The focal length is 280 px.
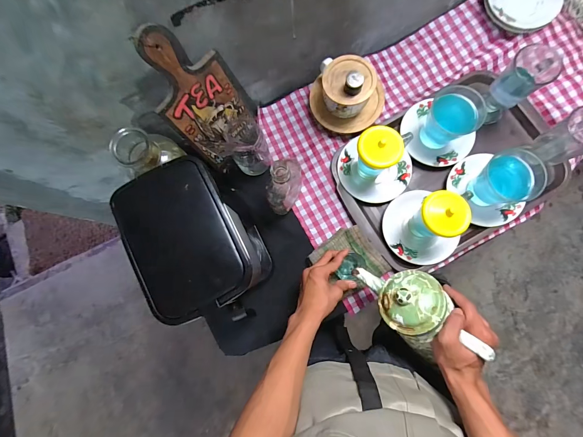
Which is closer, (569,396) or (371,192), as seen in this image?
(371,192)

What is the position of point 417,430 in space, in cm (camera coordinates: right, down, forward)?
(13.1, 22.1, 29.6)

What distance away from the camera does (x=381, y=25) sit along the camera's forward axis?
0.596 m

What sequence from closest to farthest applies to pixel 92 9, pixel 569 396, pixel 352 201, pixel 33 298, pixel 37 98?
1. pixel 92 9
2. pixel 37 98
3. pixel 352 201
4. pixel 569 396
5. pixel 33 298

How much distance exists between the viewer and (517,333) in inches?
45.32

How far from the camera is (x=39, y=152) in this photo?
51.7cm

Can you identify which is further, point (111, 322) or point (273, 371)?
point (111, 322)

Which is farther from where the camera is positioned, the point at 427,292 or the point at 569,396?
the point at 569,396

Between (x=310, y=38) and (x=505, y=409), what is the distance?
1.461m

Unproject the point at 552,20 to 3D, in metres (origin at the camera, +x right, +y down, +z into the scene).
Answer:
(0.519, -0.394, 0.567)

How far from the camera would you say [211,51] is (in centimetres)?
46.8

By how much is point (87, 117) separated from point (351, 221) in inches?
20.44

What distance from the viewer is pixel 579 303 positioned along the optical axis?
1148 mm

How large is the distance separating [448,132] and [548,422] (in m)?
1.279

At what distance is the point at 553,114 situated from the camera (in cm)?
56.3

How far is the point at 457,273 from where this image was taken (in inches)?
47.45

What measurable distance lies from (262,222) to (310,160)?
0.560ft

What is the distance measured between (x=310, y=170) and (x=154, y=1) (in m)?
0.374

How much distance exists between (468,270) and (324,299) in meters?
0.993

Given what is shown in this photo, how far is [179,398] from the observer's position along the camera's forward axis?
3.891ft

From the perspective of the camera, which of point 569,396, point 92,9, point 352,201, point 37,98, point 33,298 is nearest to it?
point 92,9

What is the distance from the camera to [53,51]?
0.369 meters

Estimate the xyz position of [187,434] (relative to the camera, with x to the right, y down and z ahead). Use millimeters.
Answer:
(-427, 887, 1168)
